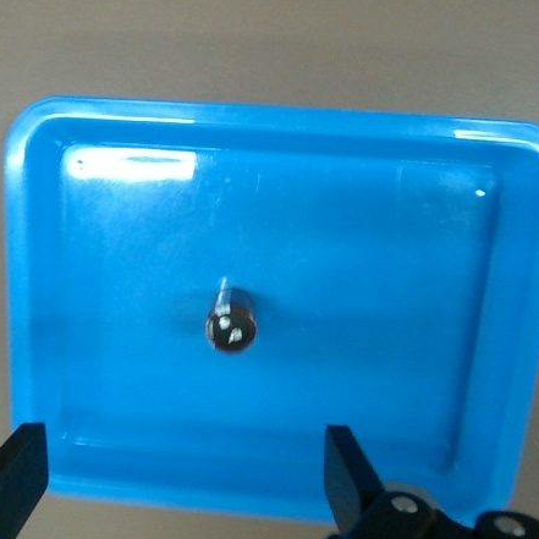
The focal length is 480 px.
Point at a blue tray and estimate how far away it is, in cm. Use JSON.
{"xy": [42, 281], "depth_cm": 31.1}
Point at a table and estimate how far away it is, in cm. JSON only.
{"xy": [183, 534], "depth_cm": 35.9}
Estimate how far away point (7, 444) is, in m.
0.133
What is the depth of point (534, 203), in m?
0.280
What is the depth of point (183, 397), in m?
0.337
